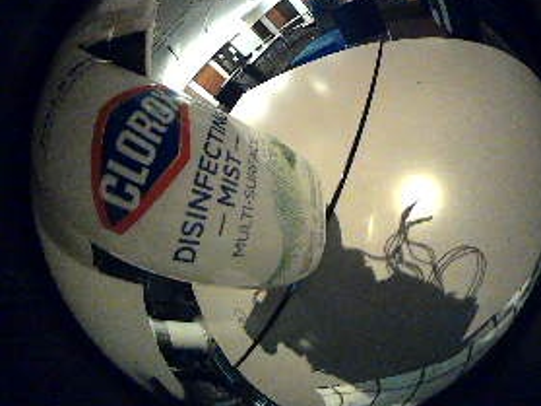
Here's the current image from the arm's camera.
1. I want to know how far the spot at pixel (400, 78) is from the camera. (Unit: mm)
Roughly 126 mm.
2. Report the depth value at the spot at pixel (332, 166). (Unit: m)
The depth is 0.194 m.
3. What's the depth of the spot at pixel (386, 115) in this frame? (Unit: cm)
14.4 cm.
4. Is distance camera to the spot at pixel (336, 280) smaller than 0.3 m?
Yes
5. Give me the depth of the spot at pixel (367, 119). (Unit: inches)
Approximately 6.6 in.
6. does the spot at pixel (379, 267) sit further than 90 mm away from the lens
Yes
